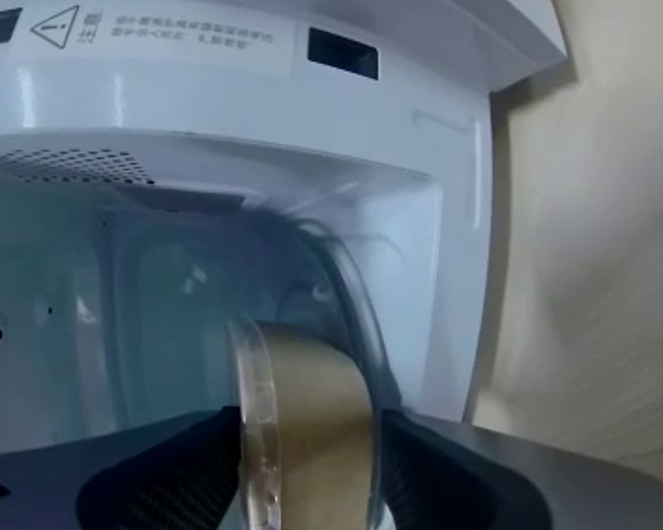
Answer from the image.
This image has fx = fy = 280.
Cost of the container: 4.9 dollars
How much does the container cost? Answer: 4.9 dollars
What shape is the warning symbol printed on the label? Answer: A triangle
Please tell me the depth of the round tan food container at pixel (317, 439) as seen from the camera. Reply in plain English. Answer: The distance from the camera to the round tan food container at pixel (317, 439) is 9 centimetres.
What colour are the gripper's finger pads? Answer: Black
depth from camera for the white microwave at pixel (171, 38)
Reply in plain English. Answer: The white microwave at pixel (171, 38) sits 5 centimetres from the camera.
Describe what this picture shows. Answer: A gripper with black pads holds a round tan container with a clear lid in front of an open white microwave that has a printed warning label.
